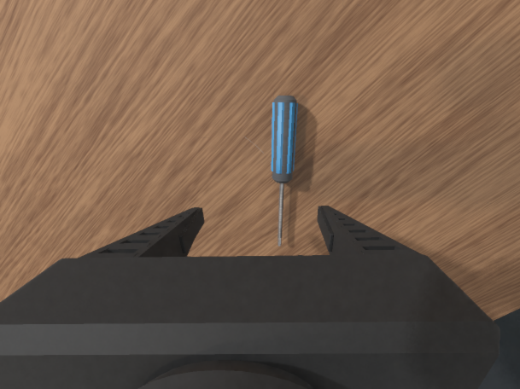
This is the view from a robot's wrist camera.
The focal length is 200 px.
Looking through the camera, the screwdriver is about sixteen centimetres away.
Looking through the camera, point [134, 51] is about sixteen centimetres away.
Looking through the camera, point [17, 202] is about twenty centimetres away.
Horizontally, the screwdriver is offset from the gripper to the right.
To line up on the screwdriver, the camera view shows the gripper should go up.
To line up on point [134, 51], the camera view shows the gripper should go up.
